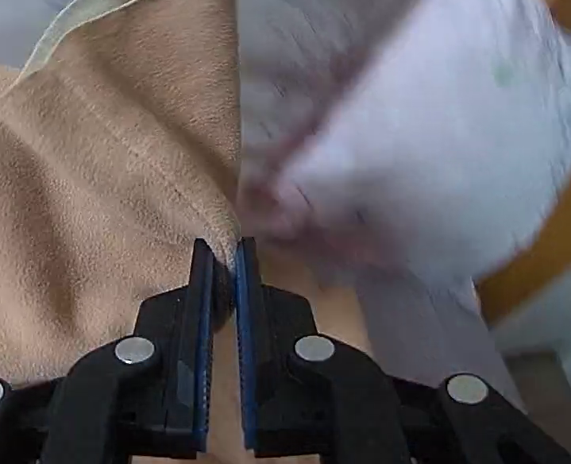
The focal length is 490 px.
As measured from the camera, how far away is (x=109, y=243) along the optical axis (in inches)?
5.89

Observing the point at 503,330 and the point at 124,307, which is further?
the point at 503,330

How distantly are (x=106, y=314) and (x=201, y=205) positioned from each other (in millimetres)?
49

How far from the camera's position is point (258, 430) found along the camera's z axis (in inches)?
2.81

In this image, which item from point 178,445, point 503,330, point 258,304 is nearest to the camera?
point 178,445

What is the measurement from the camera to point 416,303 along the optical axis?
1.842 feet

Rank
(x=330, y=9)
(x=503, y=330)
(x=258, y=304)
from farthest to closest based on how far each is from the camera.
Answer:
(x=503, y=330) → (x=330, y=9) → (x=258, y=304)

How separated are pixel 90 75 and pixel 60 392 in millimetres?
88

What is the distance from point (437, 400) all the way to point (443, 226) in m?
0.46

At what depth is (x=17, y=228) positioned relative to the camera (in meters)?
0.13

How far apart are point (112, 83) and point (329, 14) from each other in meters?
0.24

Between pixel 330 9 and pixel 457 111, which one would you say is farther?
pixel 457 111

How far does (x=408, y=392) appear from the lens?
8.1 cm

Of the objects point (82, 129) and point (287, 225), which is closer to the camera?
point (82, 129)

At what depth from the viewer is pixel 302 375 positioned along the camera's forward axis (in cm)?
8.0

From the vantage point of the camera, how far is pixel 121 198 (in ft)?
0.47

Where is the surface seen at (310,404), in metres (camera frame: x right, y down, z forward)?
(0.004, 0.028, 0.077)

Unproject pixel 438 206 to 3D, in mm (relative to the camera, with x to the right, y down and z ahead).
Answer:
(155, -22, 484)

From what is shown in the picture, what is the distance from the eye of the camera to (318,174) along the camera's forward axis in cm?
41.7

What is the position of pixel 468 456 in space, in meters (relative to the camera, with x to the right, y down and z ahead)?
(0.026, 0.032, 0.061)

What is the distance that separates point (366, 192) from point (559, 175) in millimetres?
264

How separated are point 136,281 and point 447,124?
1.146ft

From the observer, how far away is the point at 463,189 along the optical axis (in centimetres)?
47.7
